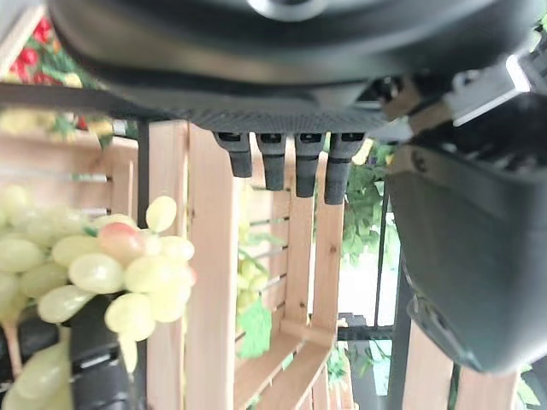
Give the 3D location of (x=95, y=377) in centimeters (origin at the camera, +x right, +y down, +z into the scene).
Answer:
(-9.9, 8.6, 13.5)

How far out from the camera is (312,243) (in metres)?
0.598

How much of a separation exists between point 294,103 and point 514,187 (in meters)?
0.049

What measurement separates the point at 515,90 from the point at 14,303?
24.0 centimetres

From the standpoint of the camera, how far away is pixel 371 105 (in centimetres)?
6.0

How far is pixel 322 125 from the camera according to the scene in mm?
76

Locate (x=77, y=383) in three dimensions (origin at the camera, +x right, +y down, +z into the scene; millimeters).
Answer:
(-106, 87, 132)

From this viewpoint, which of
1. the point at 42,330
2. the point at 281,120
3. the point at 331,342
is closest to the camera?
the point at 281,120

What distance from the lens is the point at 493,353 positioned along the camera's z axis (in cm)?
7.7

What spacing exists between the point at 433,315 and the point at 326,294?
0.525m

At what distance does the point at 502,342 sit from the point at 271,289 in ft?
1.760

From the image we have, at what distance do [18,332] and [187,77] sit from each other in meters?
0.183

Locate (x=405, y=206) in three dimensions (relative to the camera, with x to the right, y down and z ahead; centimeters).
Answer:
(3.5, -0.2, 7.7)

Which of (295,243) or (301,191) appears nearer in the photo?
(301,191)

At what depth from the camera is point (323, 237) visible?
58.6 centimetres

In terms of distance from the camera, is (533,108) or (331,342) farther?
(331,342)

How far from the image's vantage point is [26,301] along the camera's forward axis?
0.496 ft

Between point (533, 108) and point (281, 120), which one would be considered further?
point (281, 120)

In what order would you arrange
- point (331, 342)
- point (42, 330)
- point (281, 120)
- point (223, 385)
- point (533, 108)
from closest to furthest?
point (533, 108) < point (281, 120) < point (42, 330) < point (223, 385) < point (331, 342)

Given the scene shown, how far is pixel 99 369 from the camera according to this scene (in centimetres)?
13.8

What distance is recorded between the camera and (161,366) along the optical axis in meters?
0.303

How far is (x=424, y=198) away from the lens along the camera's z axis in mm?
70

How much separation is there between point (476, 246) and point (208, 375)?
0.296 meters
